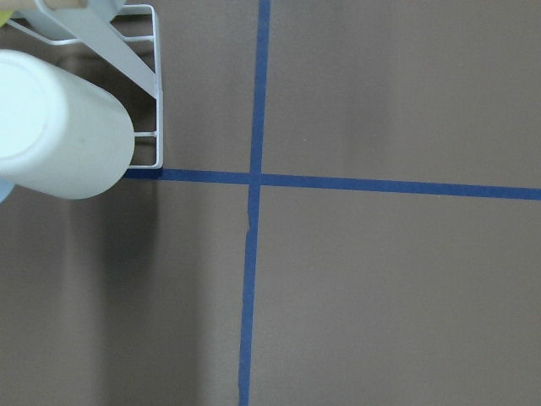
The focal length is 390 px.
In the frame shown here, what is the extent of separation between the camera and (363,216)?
33.8cm

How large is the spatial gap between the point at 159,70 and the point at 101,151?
0.136m

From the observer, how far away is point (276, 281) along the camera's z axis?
1.108ft

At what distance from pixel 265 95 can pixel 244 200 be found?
0.091 meters

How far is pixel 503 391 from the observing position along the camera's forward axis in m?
0.345

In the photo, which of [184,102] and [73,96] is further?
[184,102]

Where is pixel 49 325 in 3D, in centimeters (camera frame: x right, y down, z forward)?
(-19.0, 10.6, 33.4)

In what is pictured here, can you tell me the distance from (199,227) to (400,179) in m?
0.178

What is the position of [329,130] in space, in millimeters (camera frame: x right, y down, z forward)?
(49, -61, 335)

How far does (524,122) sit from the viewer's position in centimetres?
33.9

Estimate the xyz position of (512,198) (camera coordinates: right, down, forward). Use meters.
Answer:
(0.210, -0.003, 0.340)

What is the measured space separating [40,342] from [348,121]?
1.069 feet

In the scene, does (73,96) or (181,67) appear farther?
(181,67)

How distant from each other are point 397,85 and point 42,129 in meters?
0.273

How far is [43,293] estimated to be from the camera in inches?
13.12

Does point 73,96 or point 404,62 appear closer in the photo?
point 73,96

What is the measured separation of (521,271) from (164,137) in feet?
1.090

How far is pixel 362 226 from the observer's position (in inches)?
13.31

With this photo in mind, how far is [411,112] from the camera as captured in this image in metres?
0.336

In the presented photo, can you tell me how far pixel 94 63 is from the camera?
328 mm

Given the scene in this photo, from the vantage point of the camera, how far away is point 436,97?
33.6cm
